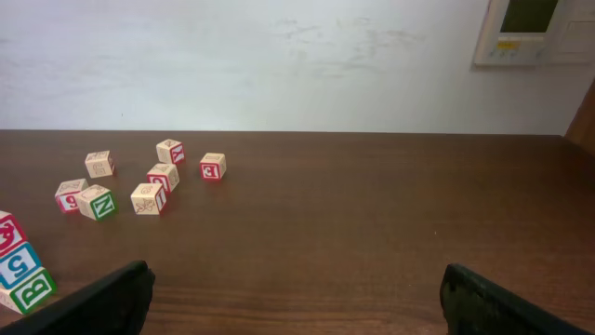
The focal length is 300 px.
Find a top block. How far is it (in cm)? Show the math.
Position in the image: (170, 148)
Edges: (157, 151), (183, 151)
Apparent size = 183 - 157 = 26 px
Actual size ≈ 4.1 cm
Depth = focal length · actual size / apparent size = 300 · 4.1 / 26 = 47.3 cm
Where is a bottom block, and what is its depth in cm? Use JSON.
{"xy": [23, 297], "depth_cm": 26.2}
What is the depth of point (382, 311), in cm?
27.3
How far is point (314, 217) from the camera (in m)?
0.389
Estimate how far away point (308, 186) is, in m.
0.451
